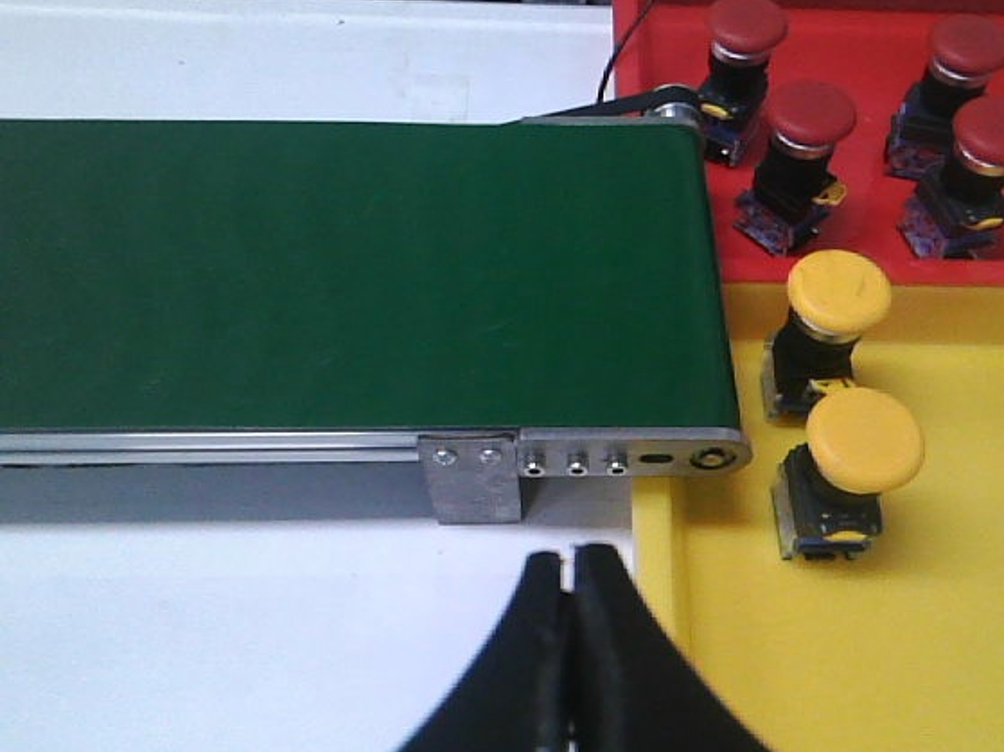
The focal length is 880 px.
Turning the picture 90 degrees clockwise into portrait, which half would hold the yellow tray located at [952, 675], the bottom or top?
bottom
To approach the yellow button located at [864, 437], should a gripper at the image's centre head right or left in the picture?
right
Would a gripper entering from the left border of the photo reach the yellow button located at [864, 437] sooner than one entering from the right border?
no
